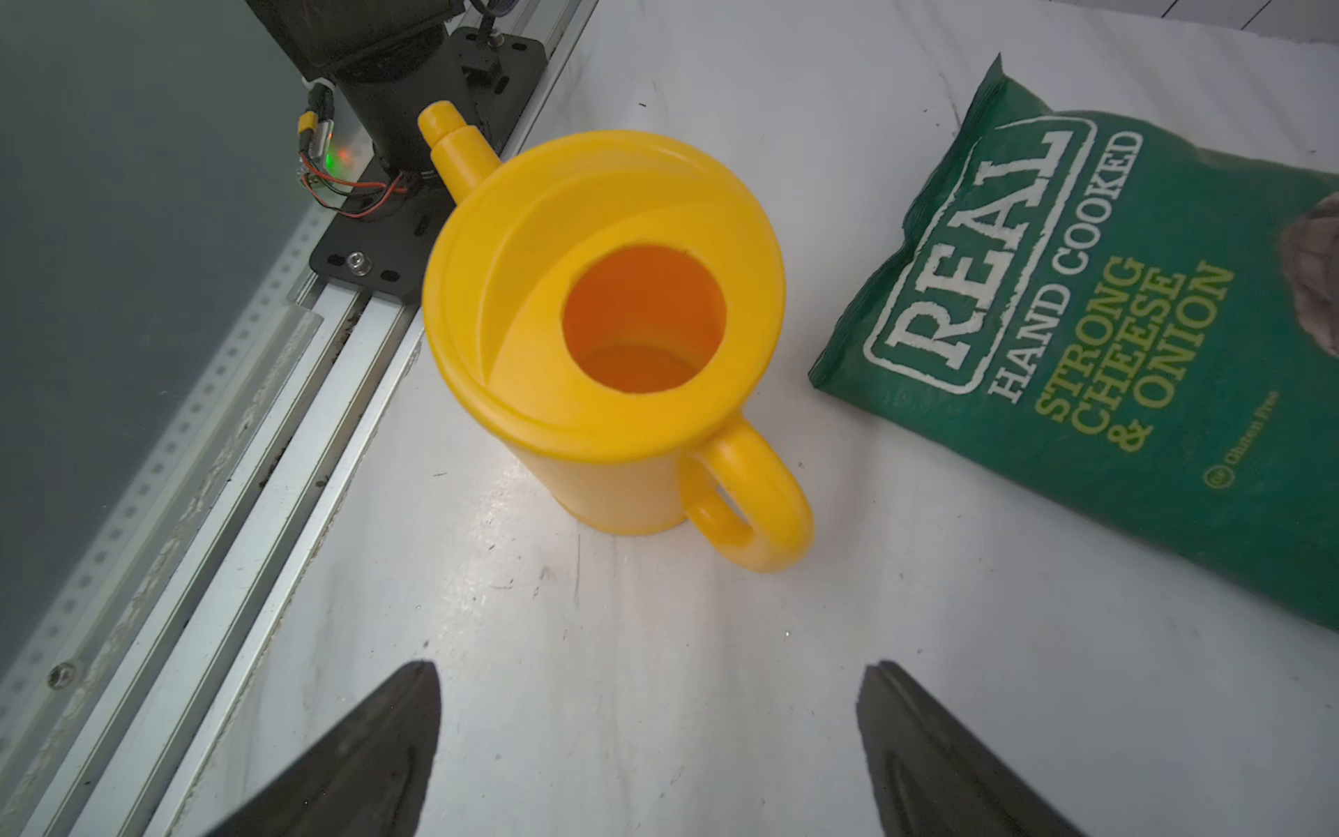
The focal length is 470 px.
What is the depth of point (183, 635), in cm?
21.3
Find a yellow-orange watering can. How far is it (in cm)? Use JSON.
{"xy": [607, 277], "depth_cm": 12.9}
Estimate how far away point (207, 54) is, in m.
0.347
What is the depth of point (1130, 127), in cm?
20.6
